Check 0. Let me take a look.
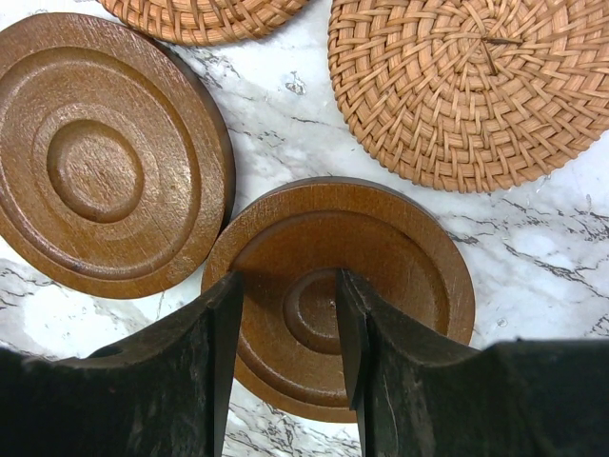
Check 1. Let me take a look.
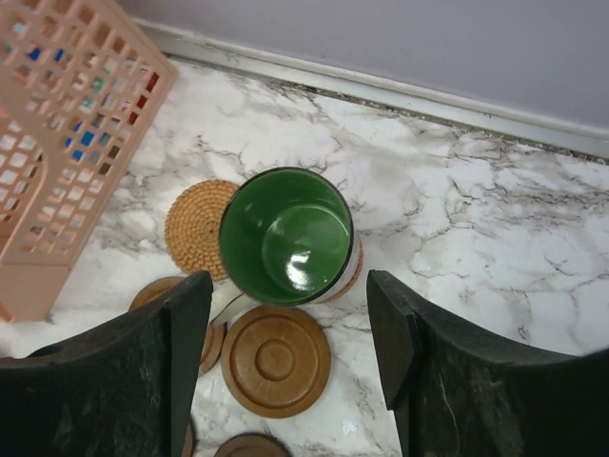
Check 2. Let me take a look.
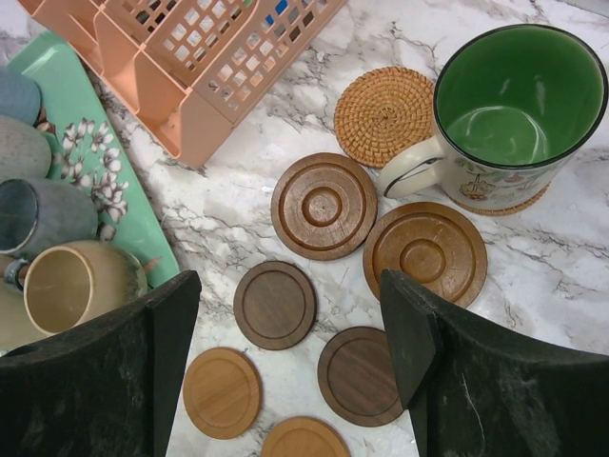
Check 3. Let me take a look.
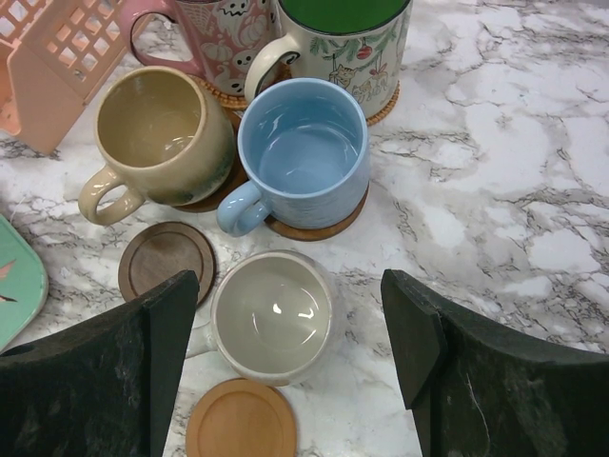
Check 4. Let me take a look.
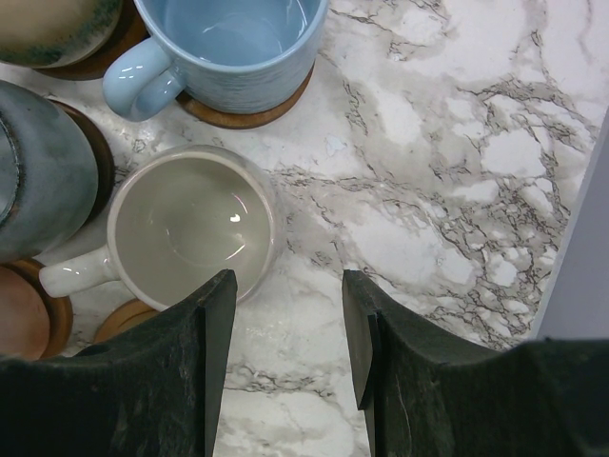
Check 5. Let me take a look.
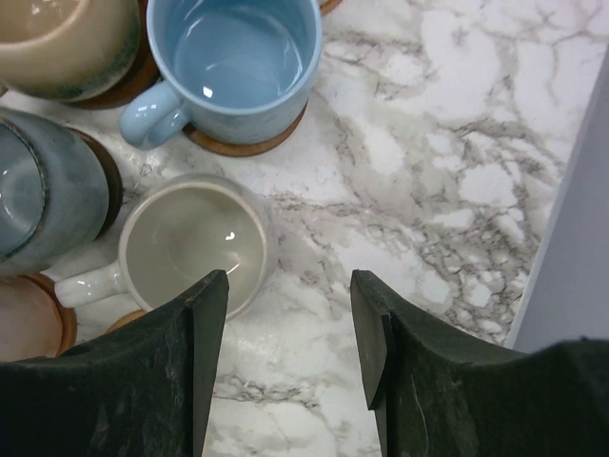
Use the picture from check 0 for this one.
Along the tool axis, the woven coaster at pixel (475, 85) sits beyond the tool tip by 3cm.
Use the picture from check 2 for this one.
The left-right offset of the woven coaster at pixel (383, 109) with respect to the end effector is 9cm to the right.
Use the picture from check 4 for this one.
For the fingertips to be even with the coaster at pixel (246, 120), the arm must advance 14cm.
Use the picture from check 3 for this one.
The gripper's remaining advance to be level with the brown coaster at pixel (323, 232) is 13cm.
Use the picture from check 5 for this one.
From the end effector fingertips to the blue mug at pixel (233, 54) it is 20cm.
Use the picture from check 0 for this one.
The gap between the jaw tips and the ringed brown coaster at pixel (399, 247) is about 4cm.
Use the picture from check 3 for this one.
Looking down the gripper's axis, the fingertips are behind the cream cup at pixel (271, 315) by 6cm.
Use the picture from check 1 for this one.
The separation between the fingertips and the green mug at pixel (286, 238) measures 23cm.
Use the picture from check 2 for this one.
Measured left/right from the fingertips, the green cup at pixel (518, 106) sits 20cm to the right.
